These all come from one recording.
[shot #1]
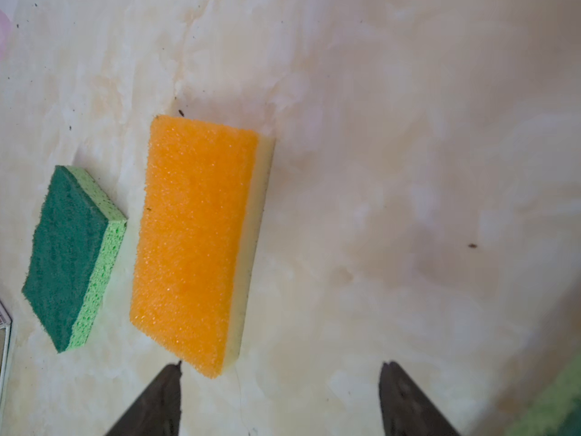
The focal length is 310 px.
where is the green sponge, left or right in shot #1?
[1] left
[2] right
1
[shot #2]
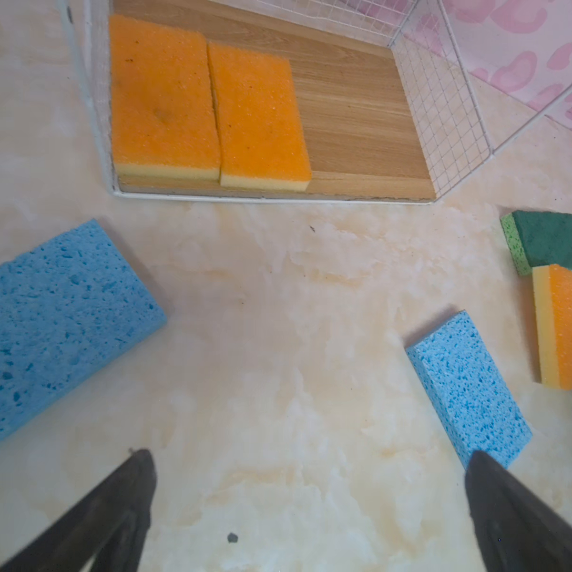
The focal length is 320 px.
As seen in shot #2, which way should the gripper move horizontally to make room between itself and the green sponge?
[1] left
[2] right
1
